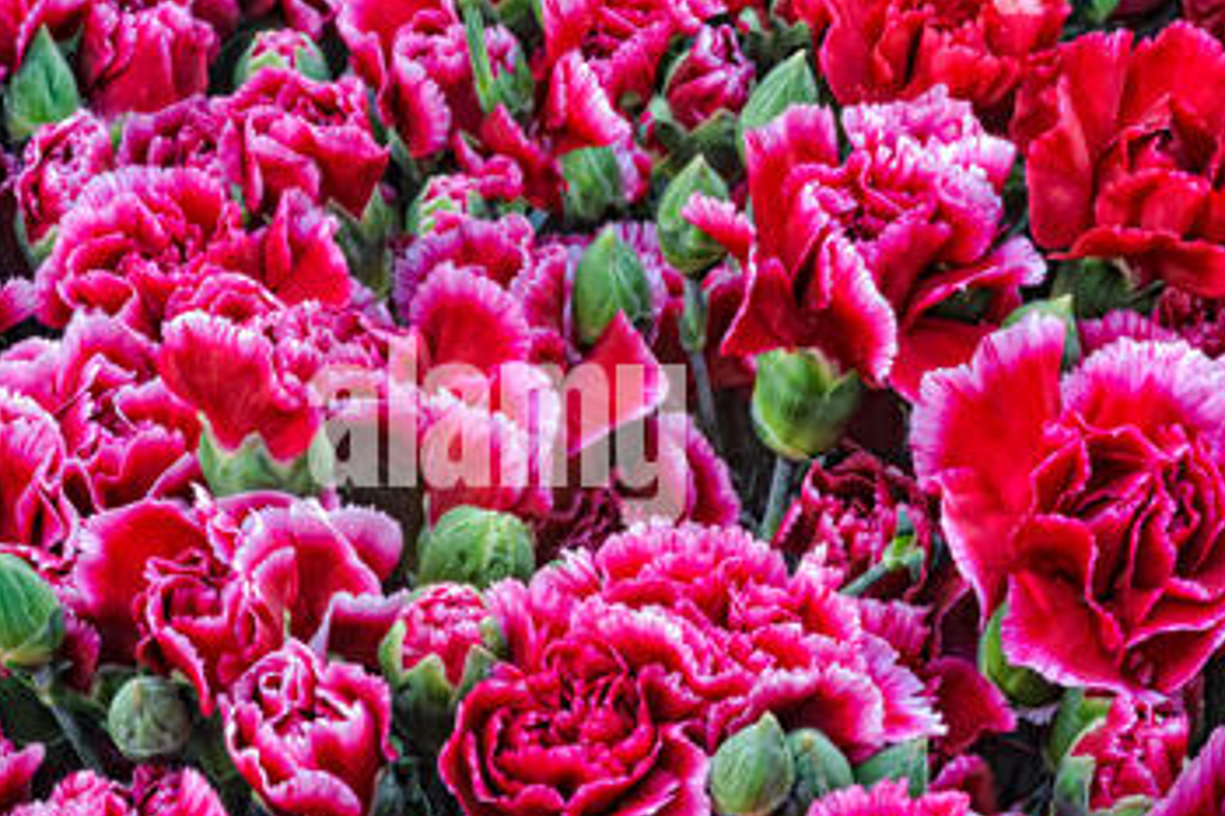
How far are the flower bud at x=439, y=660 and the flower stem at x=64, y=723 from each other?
64 millimeters.
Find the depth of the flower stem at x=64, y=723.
400 millimeters.
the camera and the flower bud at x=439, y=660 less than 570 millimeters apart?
Yep.
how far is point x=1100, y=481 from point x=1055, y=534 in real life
11 millimeters.
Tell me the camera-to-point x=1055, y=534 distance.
371 millimeters.
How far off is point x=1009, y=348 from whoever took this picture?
388 millimeters.
